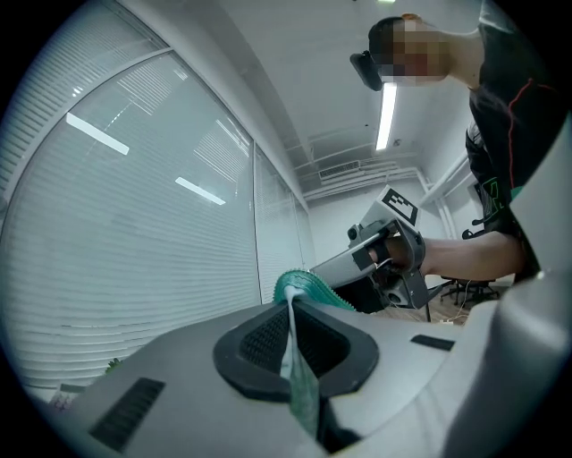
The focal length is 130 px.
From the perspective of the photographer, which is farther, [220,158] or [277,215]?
[277,215]

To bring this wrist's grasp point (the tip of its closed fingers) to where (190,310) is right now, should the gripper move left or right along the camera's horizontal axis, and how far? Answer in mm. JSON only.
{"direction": "left", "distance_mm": 370}

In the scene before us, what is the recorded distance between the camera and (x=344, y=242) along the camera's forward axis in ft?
9.329

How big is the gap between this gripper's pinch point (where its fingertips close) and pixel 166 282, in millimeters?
495

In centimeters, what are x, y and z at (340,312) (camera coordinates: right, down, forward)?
(3.1, 4.8, 7.0)

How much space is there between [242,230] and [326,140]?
2.607 meters

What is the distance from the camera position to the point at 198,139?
578 mm

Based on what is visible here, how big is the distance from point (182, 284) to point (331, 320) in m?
0.549

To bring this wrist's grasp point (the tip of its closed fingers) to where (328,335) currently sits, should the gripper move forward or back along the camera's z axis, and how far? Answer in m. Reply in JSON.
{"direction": "back", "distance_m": 0.046}

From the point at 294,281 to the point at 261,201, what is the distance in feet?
3.557

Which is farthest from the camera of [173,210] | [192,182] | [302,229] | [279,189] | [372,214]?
[302,229]

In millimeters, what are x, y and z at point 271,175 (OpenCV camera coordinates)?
(-194, -647, 1493)

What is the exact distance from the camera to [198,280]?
47.2 centimetres

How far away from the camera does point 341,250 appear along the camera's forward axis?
282.0cm

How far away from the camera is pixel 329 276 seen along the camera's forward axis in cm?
12.3

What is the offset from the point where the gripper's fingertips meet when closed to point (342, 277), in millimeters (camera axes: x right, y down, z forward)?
(44, -9, 10)

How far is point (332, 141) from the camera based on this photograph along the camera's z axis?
2.385m

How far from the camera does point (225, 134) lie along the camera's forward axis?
0.815 metres

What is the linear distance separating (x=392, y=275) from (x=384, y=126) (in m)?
2.467

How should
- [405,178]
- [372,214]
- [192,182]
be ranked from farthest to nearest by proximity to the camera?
[405,178] > [192,182] > [372,214]

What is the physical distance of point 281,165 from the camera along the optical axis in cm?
190.5

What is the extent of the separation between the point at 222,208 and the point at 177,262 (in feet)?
1.219

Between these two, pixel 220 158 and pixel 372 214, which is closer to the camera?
pixel 372 214

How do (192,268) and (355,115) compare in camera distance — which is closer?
(192,268)

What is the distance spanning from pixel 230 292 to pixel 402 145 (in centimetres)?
392.4

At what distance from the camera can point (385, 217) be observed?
0.466ft

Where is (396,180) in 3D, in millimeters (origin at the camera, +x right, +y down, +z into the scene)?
(2680, -1272, 2702)
